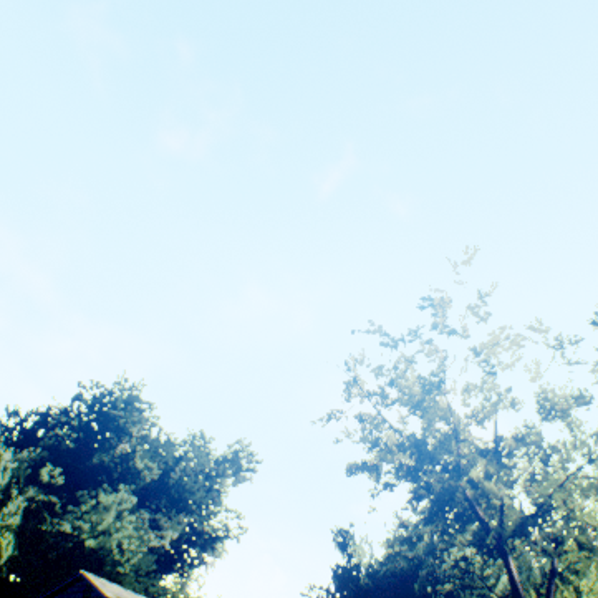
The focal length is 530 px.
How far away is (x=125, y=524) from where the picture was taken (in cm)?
3661

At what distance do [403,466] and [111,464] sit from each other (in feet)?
98.4

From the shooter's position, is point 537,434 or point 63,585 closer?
point 537,434

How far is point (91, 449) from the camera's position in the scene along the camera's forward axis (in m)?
46.9

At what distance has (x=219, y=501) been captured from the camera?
47.8 metres

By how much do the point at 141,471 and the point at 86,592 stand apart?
18.2 m

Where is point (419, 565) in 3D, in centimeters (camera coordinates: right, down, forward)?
(1586, 3477, 6636)

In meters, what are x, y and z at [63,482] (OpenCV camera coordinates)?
(-19.07, 15.48, 46.01)

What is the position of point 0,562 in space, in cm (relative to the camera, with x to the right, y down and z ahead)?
(-1945, 1770, 3730)

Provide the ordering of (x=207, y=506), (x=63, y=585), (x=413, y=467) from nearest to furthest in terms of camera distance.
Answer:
(x=413, y=467) < (x=63, y=585) < (x=207, y=506)

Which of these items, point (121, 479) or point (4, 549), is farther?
point (121, 479)

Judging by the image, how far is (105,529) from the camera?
3750 cm

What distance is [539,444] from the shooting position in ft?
64.2

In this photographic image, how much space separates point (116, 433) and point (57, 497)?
6519 millimetres

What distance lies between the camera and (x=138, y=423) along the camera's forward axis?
47791 mm

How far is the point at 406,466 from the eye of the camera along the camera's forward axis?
24681 millimetres

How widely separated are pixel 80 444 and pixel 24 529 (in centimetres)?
798

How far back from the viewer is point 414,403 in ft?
73.6

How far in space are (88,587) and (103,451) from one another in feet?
69.6

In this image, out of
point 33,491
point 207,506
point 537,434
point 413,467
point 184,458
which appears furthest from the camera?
point 184,458

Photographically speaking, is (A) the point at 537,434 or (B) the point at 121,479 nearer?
(A) the point at 537,434

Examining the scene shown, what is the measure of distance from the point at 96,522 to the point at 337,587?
49084 millimetres

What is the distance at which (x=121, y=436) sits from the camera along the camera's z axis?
47.7 meters
